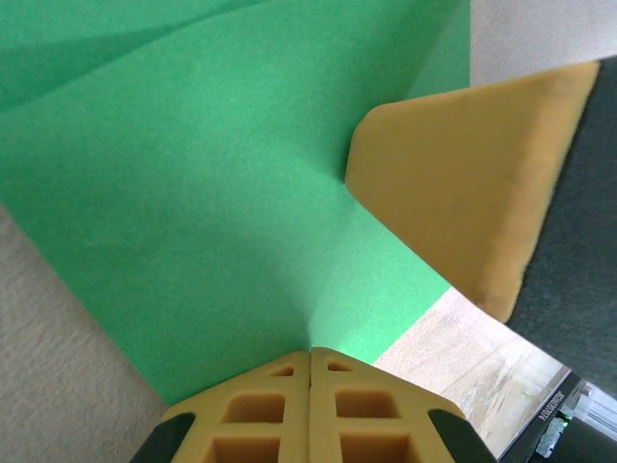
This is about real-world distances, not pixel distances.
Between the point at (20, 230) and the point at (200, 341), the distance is 0.035 metres.
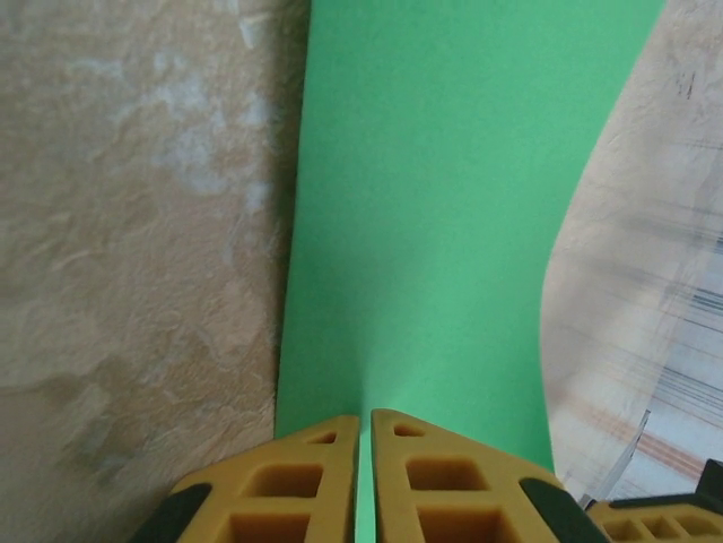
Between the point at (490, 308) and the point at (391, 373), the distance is 0.036 metres.
